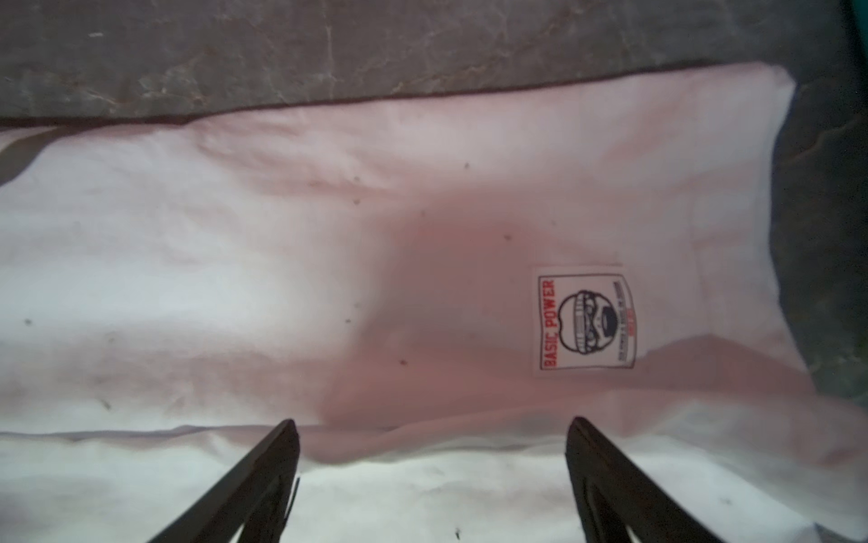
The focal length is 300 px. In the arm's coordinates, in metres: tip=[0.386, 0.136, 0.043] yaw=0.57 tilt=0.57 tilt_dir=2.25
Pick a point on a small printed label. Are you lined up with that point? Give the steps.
Small printed label: at (586, 310)
Where the gripper would land: (429, 410)
Gap right in the image ≈ 0.062 m
Gap up in the image ≈ 0.036 m
Image right, in the arm's axes = (cos(yaw), sin(yaw)) = (cos(0.57), sin(0.57)) = (0.842, 0.540)
Image up, in the arm's axes = (-sin(yaw), cos(yaw)) = (-0.540, 0.842)
Move = gap right * image right + gap up * image up = 0.062 * (0.842, 0.540) + 0.036 * (-0.540, 0.842) = (0.033, 0.064) m
Goal = tip + move = (0.386, 0.136) + (0.033, 0.064) = (0.419, 0.200) m
Length of the move = sqrt(0.033^2 + 0.064^2) = 0.072 m
Lined up (within 0.02 m)? 0.072 >= 0.02, so no
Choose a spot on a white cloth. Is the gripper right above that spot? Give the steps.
White cloth: at (251, 268)
Where the gripper would land: (429, 410)
Gap right in the image ≈ -0.069 m
Gap up in the image ≈ 0.051 m
Image right, in the arm's axes = (cos(yaw), sin(yaw)) = (cos(0.57), sin(0.57)) = (0.842, 0.540)
Image up, in the arm's axes = (-sin(yaw), cos(yaw)) = (-0.540, 0.842)
Move = gap right * image right + gap up * image up = -0.069 * (0.842, 0.540) + 0.051 * (-0.540, 0.842) = (-0.086, 0.006) m
Goal = tip + move = (0.386, 0.136) + (-0.086, 0.006) = (0.300, 0.142) m
Length of the move = sqrt((-0.086)^2 + 0.006^2) = 0.086 m
Lined up (within 0.02 m)? 0.086 >= 0.02, so no
